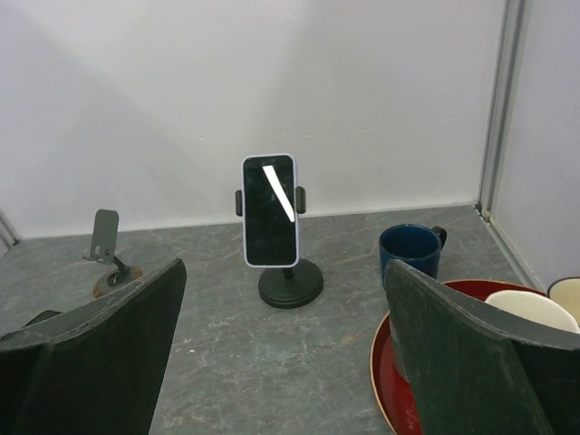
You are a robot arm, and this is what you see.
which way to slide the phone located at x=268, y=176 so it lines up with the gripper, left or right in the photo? Right
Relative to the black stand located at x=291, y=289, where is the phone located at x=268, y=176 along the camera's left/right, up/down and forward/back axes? 3.1 cm left / 17.1 cm up / 11.5 cm back
